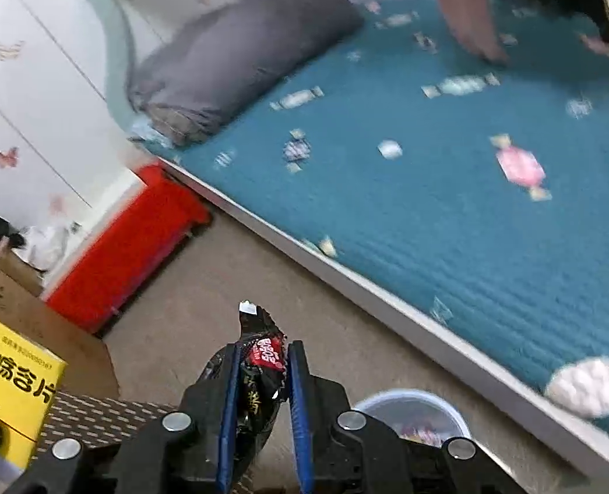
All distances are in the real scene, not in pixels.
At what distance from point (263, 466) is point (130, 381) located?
27.77 inches

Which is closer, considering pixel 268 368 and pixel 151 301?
pixel 268 368

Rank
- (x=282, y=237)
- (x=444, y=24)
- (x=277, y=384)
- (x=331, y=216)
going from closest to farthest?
(x=277, y=384), (x=331, y=216), (x=282, y=237), (x=444, y=24)

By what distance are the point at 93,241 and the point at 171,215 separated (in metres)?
0.36

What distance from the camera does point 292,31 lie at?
3.591 feet

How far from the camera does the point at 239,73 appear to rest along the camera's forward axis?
107.1 centimetres

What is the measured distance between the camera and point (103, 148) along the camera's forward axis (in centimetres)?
148.4

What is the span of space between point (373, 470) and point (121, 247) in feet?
5.00

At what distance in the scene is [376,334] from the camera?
91.8 centimetres

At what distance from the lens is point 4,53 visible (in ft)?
3.28

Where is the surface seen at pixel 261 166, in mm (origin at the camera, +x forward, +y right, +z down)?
(854, -101, -196)

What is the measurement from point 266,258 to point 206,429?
1.24 metres

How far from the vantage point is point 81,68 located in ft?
4.16

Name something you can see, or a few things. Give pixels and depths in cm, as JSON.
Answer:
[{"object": "bin", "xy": [402, 416], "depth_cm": 59.9}, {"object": "black snack wrapper", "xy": [262, 370], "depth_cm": 11.2}]

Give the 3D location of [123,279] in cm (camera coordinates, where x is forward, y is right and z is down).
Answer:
(142.3, -78.5, 13.6)

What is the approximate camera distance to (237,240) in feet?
4.78

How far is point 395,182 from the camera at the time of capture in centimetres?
60.1

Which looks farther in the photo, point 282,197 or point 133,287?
point 133,287
